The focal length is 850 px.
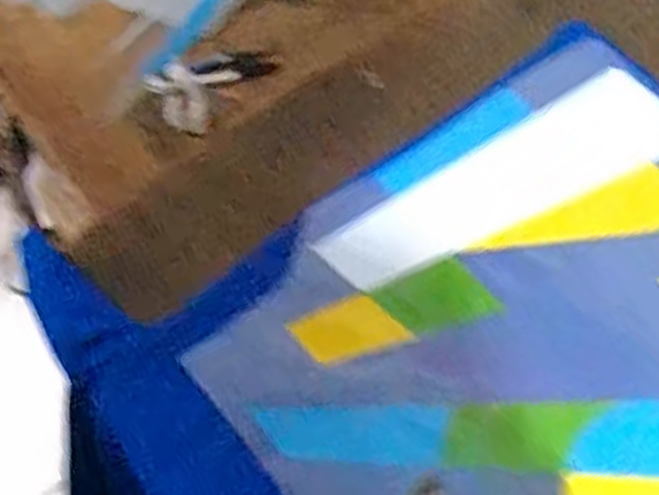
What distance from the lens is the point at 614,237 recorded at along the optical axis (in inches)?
26.81

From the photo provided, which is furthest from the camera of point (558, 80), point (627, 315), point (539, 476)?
point (558, 80)

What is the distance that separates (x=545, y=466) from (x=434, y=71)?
0.36 m

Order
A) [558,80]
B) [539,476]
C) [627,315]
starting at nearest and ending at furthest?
[539,476] < [627,315] < [558,80]

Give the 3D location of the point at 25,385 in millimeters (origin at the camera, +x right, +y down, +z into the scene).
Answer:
(-533, 242, 1472)

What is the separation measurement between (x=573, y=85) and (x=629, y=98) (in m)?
0.05

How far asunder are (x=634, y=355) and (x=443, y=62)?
0.31 meters

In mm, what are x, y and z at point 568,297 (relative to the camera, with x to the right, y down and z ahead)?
(177, 36, 657)

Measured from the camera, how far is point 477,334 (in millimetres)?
639

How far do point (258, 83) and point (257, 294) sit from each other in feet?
0.78

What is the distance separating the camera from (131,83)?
79.4cm

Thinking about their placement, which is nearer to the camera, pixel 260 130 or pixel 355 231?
pixel 355 231

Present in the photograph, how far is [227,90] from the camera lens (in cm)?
76.4

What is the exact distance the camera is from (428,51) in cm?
79.9

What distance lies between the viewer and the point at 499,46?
0.80 m

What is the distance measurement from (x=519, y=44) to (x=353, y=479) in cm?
43.2

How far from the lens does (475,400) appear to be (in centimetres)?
62.7

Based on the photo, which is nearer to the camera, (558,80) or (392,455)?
(392,455)

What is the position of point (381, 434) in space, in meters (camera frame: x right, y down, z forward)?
(0.036, 0.132, 0.620)

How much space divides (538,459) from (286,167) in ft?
1.04

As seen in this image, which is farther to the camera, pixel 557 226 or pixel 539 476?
pixel 557 226

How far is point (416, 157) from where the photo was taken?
2.295ft

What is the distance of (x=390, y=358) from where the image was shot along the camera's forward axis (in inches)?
24.53
